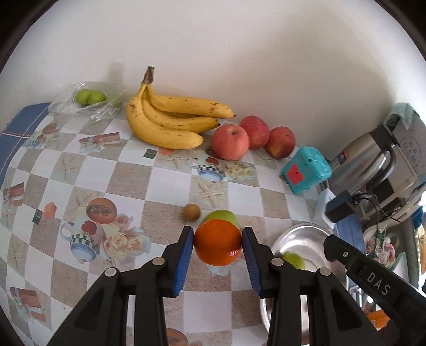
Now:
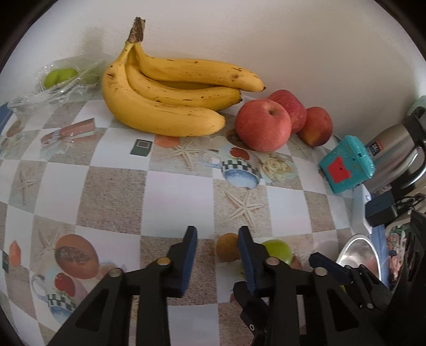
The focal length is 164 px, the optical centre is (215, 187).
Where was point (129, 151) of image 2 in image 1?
[142, 155]
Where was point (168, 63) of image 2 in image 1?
[168, 100]
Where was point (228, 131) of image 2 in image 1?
[207, 147]
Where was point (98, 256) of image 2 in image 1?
[117, 210]
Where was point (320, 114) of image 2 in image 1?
[282, 132]
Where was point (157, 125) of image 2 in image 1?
[160, 141]
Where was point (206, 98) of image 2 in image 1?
[192, 124]
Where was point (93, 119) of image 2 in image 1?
[118, 133]
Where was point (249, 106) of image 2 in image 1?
[219, 129]
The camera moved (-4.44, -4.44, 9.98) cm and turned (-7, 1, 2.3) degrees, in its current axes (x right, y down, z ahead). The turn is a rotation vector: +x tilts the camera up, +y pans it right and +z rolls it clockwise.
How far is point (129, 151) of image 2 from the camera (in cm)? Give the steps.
In image 1: (142, 155)
Lens distortion: too large to triangulate
Depth by eye ≈ 15.1 cm
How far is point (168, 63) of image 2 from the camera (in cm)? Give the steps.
In image 1: (168, 100)
Lens distortion: too large to triangulate
Depth by eye ≈ 15.1 cm
